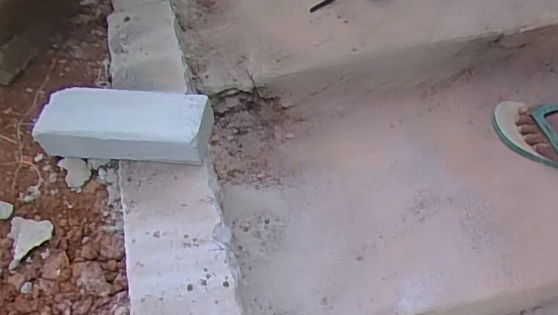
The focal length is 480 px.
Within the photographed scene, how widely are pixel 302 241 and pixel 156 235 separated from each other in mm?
305

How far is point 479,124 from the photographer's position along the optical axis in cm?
91.5

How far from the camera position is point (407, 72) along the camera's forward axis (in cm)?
93.5

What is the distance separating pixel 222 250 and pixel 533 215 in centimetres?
54.6

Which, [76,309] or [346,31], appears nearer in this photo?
[76,309]

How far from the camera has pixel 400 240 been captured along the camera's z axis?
767mm

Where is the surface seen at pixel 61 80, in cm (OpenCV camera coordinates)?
(-31.2, -11.0, 68.7)

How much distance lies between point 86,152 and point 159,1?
1.025ft

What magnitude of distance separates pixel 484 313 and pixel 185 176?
21.75 inches

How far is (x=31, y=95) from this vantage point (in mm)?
667

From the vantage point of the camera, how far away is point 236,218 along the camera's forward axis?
0.791 meters

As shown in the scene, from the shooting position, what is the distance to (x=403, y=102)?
94.4 centimetres

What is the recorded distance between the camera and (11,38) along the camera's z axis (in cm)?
64.4

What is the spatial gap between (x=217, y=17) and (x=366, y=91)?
1.070 ft

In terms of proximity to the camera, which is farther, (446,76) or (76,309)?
(446,76)

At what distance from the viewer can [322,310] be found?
70.0 centimetres

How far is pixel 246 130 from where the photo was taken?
907 mm

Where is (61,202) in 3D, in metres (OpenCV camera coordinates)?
(-0.254, 0.053, 0.562)

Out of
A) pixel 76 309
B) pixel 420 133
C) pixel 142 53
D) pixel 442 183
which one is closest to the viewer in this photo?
pixel 76 309

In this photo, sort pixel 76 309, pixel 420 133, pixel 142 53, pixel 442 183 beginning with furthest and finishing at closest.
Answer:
pixel 420 133 > pixel 442 183 > pixel 142 53 > pixel 76 309

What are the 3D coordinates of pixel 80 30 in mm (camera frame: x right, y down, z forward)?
(-313, -200, 758)

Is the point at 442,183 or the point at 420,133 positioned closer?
the point at 442,183

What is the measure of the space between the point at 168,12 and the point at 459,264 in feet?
1.969
